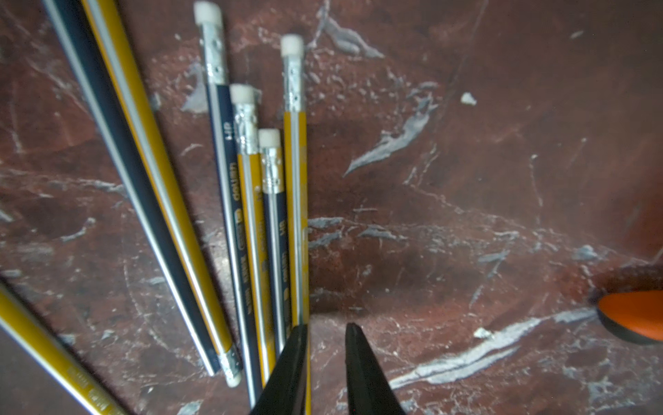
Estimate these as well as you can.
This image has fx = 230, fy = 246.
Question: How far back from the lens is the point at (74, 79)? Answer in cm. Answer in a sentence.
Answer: I'd say 7.3 cm.

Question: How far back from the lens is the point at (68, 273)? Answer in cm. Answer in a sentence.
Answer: I'd say 9.3 cm.

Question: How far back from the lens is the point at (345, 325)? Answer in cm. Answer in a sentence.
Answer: I'd say 10.7 cm.

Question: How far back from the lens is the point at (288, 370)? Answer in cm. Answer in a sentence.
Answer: I'd say 7.1 cm.

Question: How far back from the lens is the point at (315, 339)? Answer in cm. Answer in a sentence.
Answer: I'd say 10.9 cm.

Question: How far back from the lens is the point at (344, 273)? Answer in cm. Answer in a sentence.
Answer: I'd say 9.9 cm.

